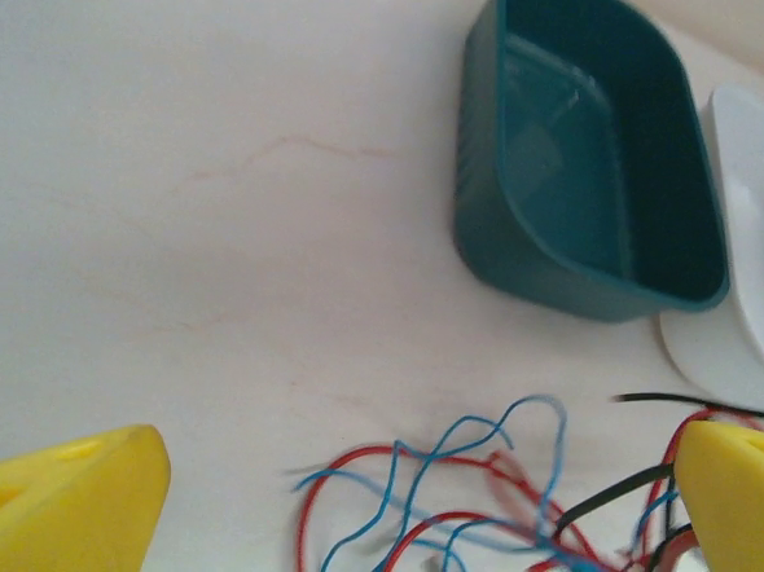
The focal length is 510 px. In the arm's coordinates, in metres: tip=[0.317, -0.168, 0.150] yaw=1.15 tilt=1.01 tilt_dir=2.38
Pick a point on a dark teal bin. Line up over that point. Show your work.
Dark teal bin: pixel (588, 215)
Where the gripper would land: (261, 490)
Offset right in the picture ≈ 0.198 m
Offset up in the picture ≈ 0.176 m
Picture right, in the arm's axes = (cos(yaw), sin(yaw)) = (cos(1.15), sin(1.15)) = (0.408, 0.913)
Picture up, in the arm's axes = (-sin(yaw), cos(yaw)) = (-0.913, 0.408)
Move = offset right * picture right + offset up * picture up = 0.198 * (0.408, 0.913) + 0.176 * (-0.913, 0.408) = (-0.080, 0.253) m
Goal = tip + move = (0.317, -0.168) + (-0.080, 0.253) = (0.237, 0.085) m
Distance to move = sqrt((-0.080)^2 + 0.253^2) = 0.265 m
Lined up before the move (within 0.02 m)? 0.265 >= 0.02, so no
